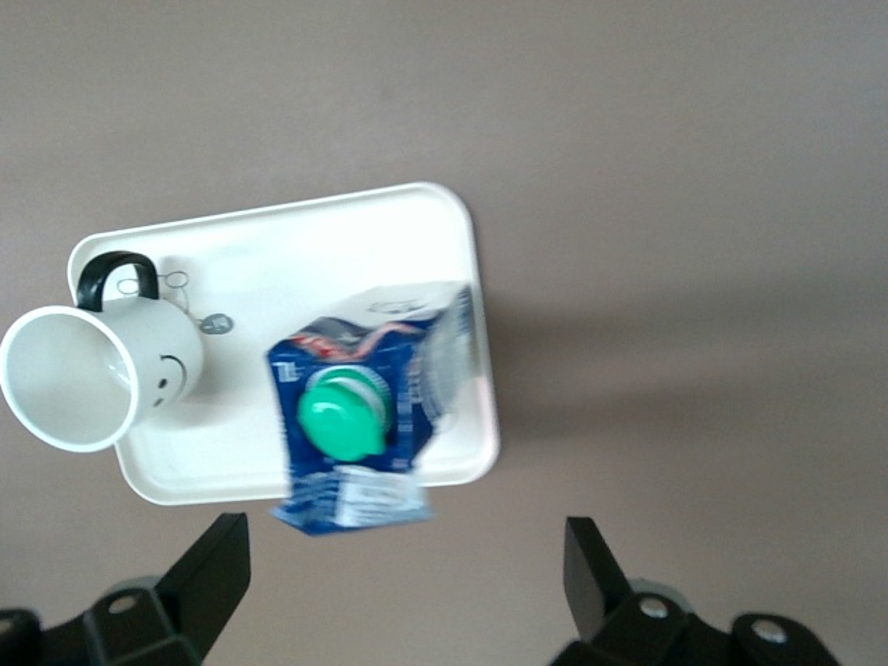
1. How much do the fingers need to go left or right to get in line with the smiley cup at (104, 375)?
A: 0.245 metres to the left B: 0.245 metres to the right
A
2. What distance lies between the milk at (354, 416) and the tips of the gripper?
A: 0.018 metres B: 0.046 metres C: 0.073 metres D: 0.029 metres
B
3. How far ahead of the fingertips, along the approach axis, is the smiley cup at (104, 375)?
A: 0.241 metres B: 0.339 metres
A
